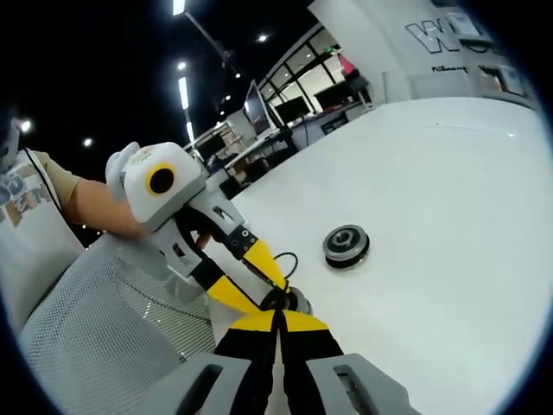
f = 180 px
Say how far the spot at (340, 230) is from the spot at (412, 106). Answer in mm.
Around 794 millimeters.
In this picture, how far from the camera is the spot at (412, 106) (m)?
Around 0.51 meters.
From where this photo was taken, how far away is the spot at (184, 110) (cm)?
Around 283 centimeters.
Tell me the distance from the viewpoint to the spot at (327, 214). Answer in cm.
Around 24 centimeters.
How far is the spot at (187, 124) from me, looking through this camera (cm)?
Around 350 centimeters.
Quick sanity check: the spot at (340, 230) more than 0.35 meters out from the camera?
Nope.
